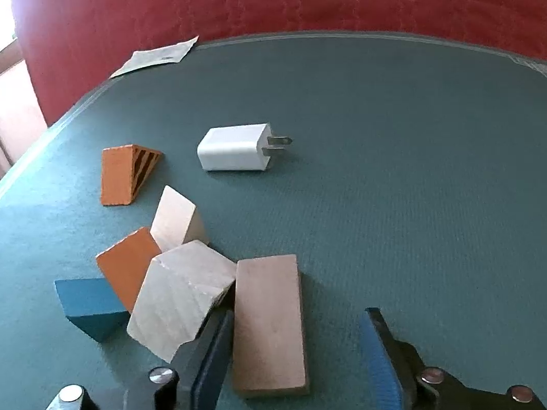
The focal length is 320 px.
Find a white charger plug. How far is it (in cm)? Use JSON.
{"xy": [235, 148], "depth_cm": 19.2}
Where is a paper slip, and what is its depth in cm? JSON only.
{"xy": [156, 56], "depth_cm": 45.1}
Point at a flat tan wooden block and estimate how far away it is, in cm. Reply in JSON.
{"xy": [271, 325], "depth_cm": 11.7}
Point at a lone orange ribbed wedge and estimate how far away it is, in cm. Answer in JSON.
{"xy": [125, 174], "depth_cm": 19.8}
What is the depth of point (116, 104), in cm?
35.0
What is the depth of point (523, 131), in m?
0.219
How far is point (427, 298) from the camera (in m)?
0.133
